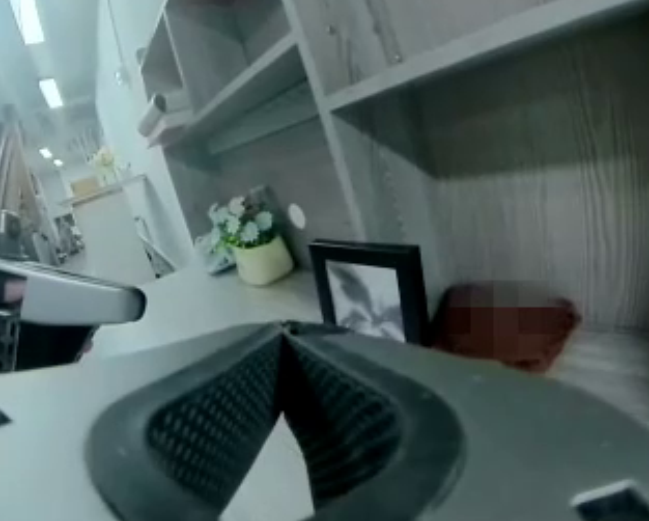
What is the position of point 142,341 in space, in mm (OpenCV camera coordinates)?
(-319, 161, 521)

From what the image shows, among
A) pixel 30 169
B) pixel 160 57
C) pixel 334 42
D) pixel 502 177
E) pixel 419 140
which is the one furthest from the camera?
pixel 30 169

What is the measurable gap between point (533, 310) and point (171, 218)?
5.627 ft

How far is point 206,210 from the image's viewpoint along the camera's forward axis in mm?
789

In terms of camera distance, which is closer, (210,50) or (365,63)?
(365,63)

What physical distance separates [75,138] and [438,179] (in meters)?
4.755

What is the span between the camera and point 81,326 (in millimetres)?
180

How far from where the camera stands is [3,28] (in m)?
1.332

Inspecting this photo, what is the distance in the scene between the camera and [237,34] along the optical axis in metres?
0.456

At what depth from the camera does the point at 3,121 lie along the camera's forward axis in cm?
233.9

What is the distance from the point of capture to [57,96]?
2.776 m

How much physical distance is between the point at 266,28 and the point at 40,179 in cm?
454.8

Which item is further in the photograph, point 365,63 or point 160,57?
point 160,57

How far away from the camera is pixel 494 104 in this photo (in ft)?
0.834

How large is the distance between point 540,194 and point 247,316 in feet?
1.487

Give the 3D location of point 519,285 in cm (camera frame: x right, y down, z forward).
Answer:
(21.3, 3.6, 33.1)

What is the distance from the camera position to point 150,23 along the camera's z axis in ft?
2.532

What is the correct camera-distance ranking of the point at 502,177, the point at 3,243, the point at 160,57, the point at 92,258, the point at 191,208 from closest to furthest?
the point at 3,243 → the point at 502,177 → the point at 160,57 → the point at 191,208 → the point at 92,258

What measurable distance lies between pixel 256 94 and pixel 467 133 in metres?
0.282

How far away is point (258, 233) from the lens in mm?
565

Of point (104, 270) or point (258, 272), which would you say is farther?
point (104, 270)

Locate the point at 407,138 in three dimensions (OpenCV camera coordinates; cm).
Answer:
(8.9, -12.2, 30.3)

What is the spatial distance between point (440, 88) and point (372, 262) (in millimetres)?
191
